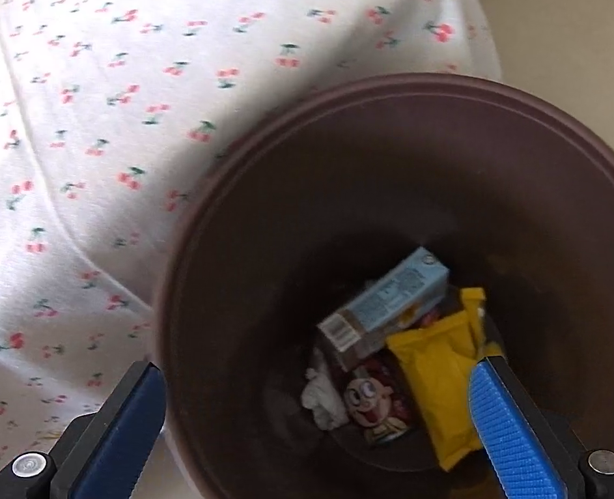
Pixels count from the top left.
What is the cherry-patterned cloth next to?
The dark brown bin
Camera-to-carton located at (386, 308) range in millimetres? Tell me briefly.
390 mm or so.
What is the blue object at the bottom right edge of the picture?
It is one of the gripper's fingers, with a blue ridged pad.
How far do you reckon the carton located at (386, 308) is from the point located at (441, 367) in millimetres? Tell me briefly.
Close to 69 mm.
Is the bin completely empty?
No, it has trash in it
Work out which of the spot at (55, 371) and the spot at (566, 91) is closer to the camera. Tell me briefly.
The spot at (55, 371) is closest.
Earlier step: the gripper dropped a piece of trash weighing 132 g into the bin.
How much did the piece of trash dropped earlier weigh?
132 g
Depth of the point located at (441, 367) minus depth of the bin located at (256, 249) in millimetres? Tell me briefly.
About 88 mm further away.
